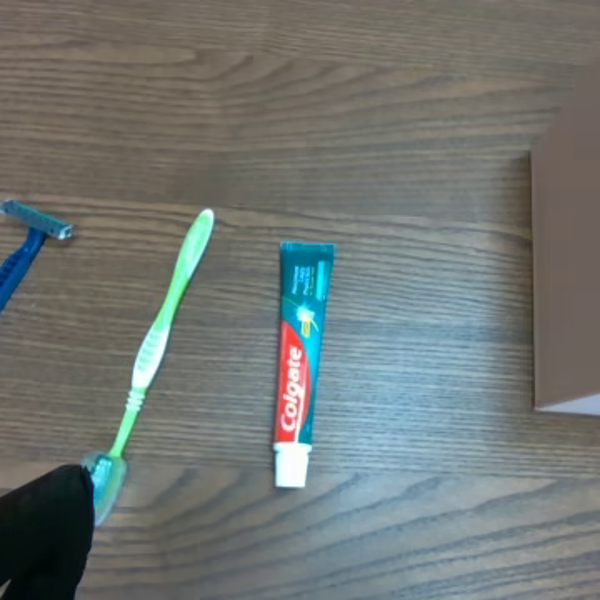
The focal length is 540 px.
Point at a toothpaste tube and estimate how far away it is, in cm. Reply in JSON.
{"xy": [305, 257], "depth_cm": 33.5}
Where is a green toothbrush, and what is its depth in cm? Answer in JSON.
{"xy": [105, 465], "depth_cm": 29.1}
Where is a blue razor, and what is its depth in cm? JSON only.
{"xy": [47, 227], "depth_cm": 32.1}
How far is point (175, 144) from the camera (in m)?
0.359
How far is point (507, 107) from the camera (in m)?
0.396
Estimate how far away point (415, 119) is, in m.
0.385
